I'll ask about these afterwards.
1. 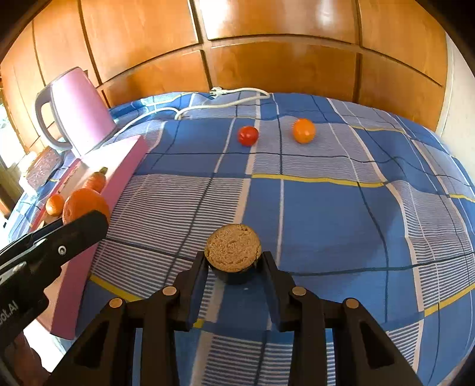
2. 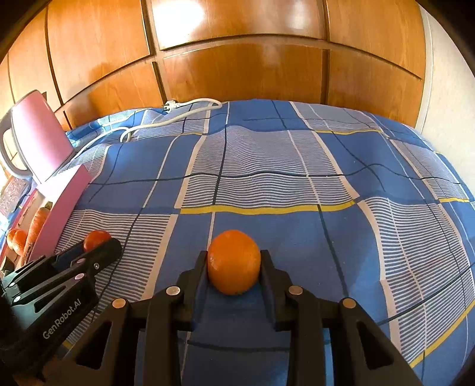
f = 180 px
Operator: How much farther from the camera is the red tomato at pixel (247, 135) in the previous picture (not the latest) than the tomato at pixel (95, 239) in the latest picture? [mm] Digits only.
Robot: 105
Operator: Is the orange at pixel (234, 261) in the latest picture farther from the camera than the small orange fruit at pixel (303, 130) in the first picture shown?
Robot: No
